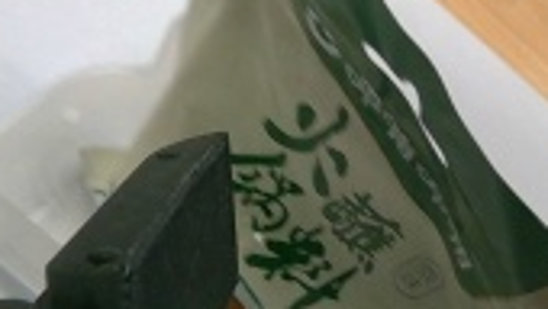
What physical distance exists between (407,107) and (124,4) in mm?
195

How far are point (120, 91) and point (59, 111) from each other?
0.89 inches

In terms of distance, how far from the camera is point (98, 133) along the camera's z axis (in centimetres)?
26.5

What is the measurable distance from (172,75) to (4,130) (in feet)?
0.242

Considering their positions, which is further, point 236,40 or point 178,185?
point 236,40

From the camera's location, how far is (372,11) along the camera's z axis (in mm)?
110

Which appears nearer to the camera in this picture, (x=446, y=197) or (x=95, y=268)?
(x=95, y=268)

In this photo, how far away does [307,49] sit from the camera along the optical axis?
5.92 inches

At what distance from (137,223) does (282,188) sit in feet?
0.339

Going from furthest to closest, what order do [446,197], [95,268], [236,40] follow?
[236,40], [446,197], [95,268]

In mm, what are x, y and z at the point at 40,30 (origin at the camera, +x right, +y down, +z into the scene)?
(-85, -46, 277)

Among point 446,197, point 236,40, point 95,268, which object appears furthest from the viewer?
point 236,40

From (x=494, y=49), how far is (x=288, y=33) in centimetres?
22.8

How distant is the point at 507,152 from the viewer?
30.8 cm

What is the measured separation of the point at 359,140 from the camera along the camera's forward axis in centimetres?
15.1

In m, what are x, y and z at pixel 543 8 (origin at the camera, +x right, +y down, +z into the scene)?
(0.151, -0.083, 0.374)

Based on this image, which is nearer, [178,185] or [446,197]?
[178,185]

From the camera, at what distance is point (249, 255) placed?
7.53 inches

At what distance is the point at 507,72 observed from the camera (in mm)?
327

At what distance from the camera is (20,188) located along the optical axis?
25.1 centimetres

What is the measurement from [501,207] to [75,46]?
0.696 feet

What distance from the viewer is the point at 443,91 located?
0.108m

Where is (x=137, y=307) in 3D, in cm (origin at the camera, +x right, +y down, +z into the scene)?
(-1.3, 1.5, 7.1)
